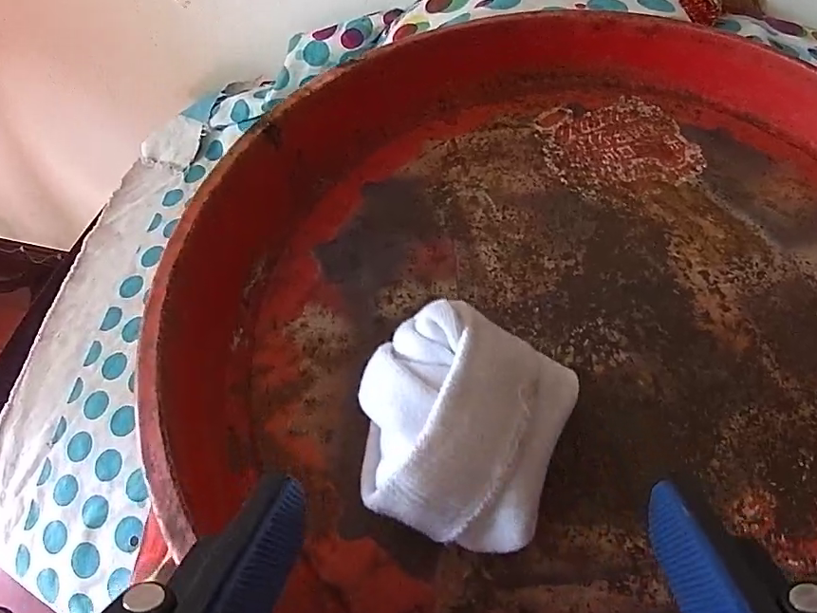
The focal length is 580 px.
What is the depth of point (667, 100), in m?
0.277
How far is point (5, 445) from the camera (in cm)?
33.8
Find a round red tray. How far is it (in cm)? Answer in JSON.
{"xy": [788, 312], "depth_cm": 19.5}
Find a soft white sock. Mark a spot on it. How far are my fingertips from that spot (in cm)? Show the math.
Where the fingertips would meet: at (474, 472), depth ≈ 13.1 cm
Soft white sock: at (466, 407), depth ≈ 13.2 cm
Forward = object depth − fingertip depth = 13.2 − 13.1 = 0.1 cm
Right of the fingertips ≈ -0.2 cm
Down from the fingertips ≈ -1.5 cm
Distance = √(forward² + right² + down²) = √(0.1² + (-0.2)² + (-1.5)²) = 1.5 cm
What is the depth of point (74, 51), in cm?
55.5
